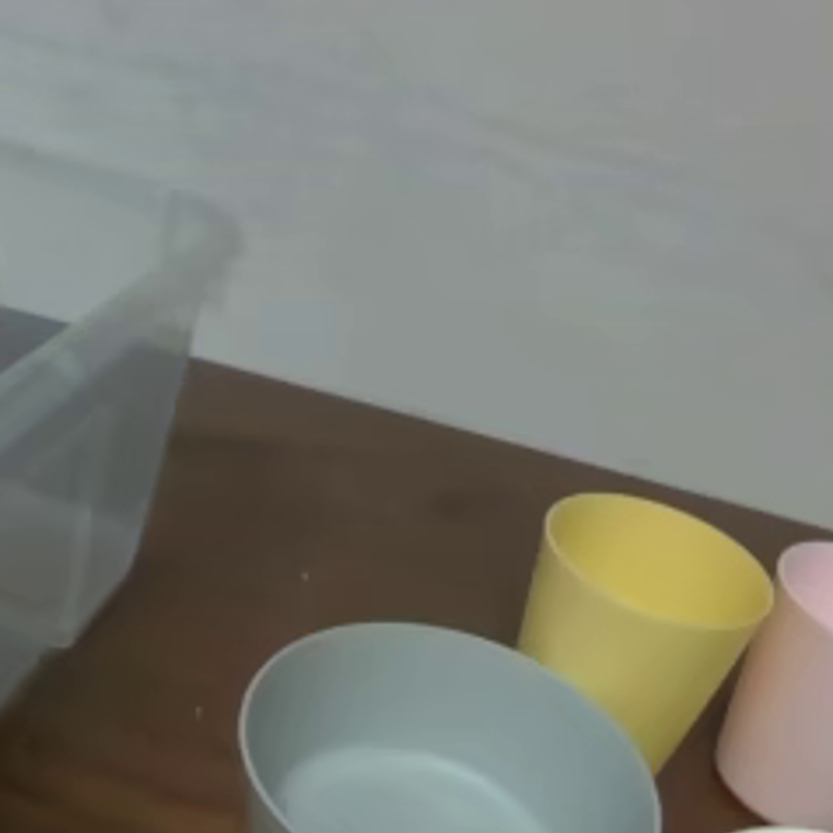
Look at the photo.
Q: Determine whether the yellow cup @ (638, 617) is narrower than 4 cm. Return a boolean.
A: false
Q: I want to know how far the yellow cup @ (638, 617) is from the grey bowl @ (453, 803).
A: 8.5 cm
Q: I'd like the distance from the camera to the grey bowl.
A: 36.4 cm
